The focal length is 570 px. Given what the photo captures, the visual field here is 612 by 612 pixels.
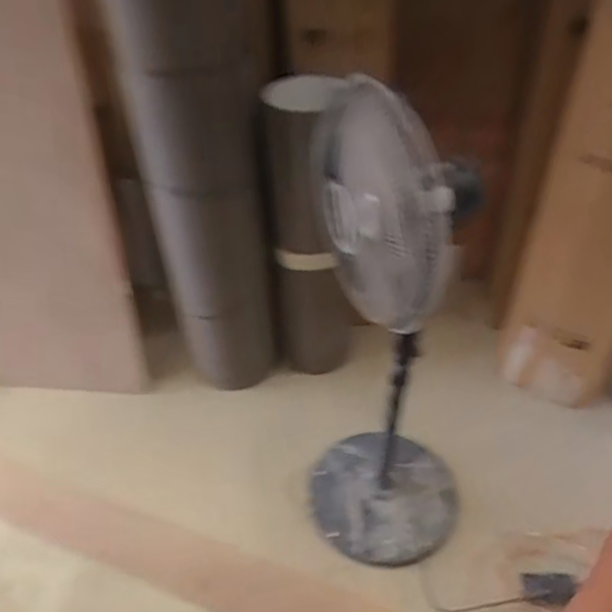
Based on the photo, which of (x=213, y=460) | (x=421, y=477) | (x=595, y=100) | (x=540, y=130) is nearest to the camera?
(x=595, y=100)

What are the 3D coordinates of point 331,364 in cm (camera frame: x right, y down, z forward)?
(9.1, 20.7, 199.3)

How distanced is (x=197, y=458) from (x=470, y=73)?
53.86 inches

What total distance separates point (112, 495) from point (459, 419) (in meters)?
1.068

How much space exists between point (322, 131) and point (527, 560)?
3.507 ft

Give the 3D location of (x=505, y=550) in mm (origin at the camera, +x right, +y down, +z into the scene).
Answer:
(472, 577, 1337)

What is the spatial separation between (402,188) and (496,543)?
2.962 ft

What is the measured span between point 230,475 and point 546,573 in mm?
932

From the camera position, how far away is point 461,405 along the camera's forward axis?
1640mm

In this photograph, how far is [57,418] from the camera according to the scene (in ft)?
5.927

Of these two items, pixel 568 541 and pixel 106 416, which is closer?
pixel 568 541

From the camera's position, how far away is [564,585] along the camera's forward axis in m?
1.233

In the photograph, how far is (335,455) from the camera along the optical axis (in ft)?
5.072

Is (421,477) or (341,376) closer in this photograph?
(421,477)

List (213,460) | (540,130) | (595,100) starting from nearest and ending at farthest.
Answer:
1. (595,100)
2. (540,130)
3. (213,460)

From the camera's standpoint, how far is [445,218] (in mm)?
774

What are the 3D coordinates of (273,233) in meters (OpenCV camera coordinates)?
(-0.094, -0.208, 1.630)

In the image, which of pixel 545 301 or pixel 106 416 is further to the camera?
pixel 106 416

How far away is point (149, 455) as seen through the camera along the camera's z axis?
178.9 centimetres

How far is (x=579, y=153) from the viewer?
3.769 feet

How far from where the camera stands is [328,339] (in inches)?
77.38

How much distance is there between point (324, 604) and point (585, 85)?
121.1 cm

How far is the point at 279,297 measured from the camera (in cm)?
180.5
